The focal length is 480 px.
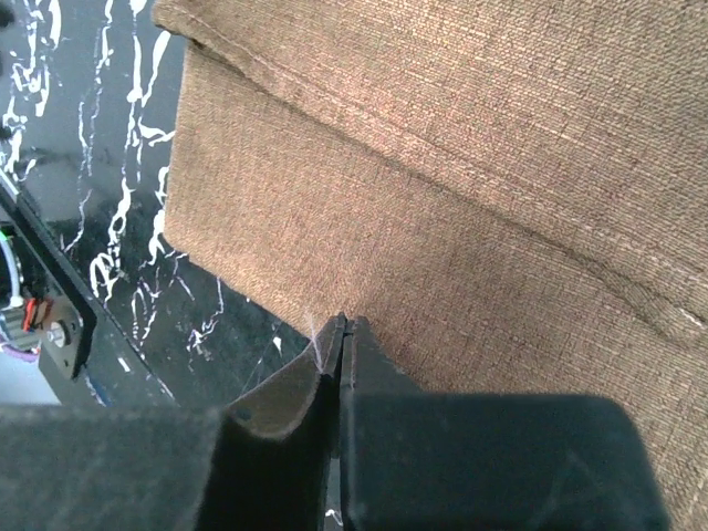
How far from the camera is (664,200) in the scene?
11.2 cm

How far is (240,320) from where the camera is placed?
0.764 ft

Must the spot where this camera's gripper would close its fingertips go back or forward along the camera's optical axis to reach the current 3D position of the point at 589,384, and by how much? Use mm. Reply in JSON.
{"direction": "back", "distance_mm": 19}

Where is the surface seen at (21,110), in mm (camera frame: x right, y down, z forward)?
(-226, -106, 332)

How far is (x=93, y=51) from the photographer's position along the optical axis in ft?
0.871

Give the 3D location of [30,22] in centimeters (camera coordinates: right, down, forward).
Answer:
(-20.0, -15.0, 30.1)

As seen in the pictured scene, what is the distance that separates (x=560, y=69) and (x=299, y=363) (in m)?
0.097

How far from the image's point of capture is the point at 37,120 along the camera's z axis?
321mm

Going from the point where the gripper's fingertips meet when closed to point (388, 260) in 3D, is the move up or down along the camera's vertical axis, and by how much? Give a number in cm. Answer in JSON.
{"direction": "up", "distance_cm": 2.1}

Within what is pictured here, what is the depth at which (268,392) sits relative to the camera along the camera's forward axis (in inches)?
3.48

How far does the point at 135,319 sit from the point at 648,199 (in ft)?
0.903

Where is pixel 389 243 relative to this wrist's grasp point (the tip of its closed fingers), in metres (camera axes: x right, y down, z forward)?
(0.015, -0.026, 0.012)

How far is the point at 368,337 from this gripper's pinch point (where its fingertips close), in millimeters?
26

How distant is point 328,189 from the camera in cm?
17.4

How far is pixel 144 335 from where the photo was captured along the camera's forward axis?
0.291m

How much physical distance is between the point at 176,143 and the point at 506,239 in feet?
0.487

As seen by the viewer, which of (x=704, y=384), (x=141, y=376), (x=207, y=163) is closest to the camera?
(x=704, y=384)

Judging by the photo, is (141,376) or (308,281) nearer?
(308,281)

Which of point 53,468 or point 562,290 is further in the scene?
point 562,290

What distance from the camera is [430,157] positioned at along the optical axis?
142 millimetres

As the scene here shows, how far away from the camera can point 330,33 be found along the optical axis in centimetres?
15.8

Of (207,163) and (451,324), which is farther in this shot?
(207,163)

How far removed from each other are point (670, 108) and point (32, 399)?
0.507 m

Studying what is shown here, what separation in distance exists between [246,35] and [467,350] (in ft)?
0.448

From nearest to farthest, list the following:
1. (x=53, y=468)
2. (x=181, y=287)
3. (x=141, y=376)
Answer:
1. (x=53, y=468)
2. (x=181, y=287)
3. (x=141, y=376)

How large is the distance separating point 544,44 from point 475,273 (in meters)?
0.065

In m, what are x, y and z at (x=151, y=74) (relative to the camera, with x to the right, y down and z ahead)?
(-0.100, -0.094, 0.238)
